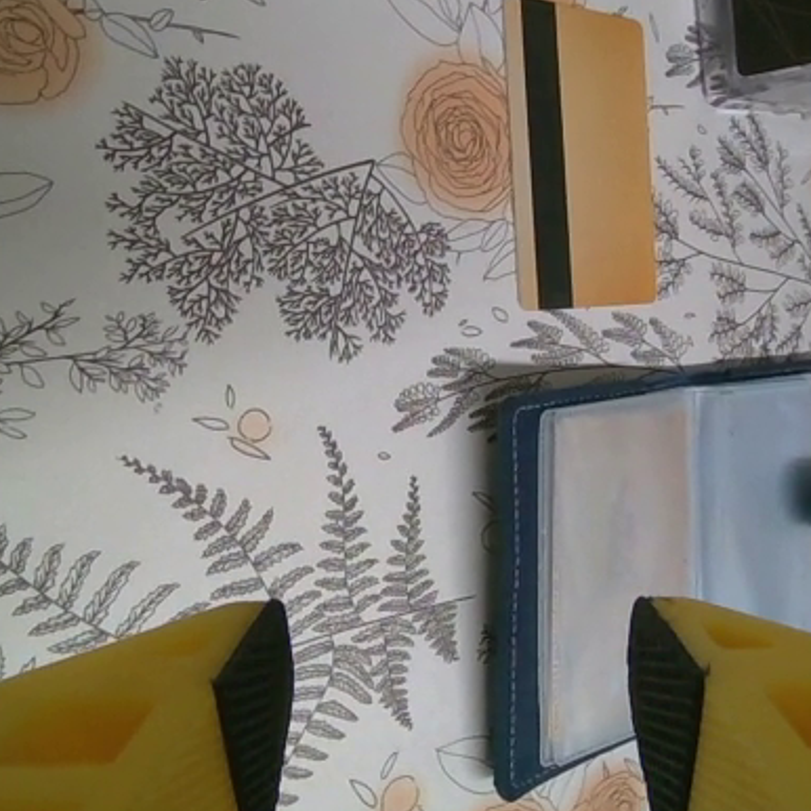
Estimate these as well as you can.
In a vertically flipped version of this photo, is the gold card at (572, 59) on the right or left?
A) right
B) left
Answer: A
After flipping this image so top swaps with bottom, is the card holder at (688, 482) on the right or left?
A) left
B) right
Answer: B
